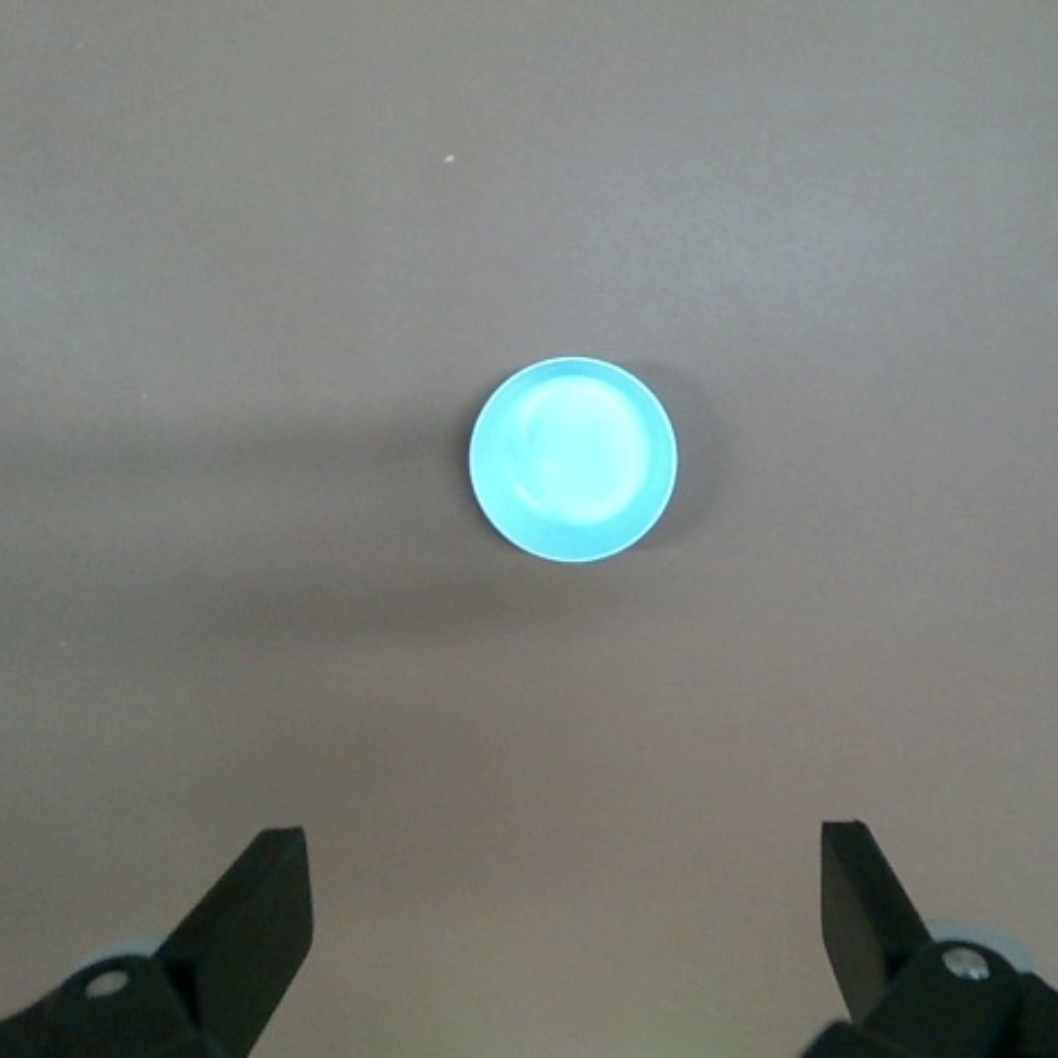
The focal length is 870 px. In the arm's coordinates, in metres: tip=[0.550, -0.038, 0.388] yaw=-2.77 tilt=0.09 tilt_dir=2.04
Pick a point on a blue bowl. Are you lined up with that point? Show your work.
Blue bowl: pixel (576, 445)
Going straight down, the gripper lands at: (593, 488)
Gap right in the picture ≈ -0.011 m
Gap up in the picture ≈ 0.027 m
Picture right, in the arm's axes = (cos(yaw), sin(yaw)) = (cos(-2.77), sin(-2.77)) = (-0.932, -0.363)
Picture up, in the arm's axes = (-sin(yaw), cos(yaw)) = (0.363, -0.932)
Move = gap right × picture right + gap up × picture up = -0.011 × (-0.932, -0.363) + 0.027 × (0.363, -0.932) = (0.020, -0.021) m
New position = tip + move = (0.550, -0.038) + (0.020, -0.021) = (0.570, -0.059) m
Distance to move = √(0.020² + (-0.021)²) = 0.029 m
Lined up (within 0.02 m)? 0.029 ≥ 0.02, so no
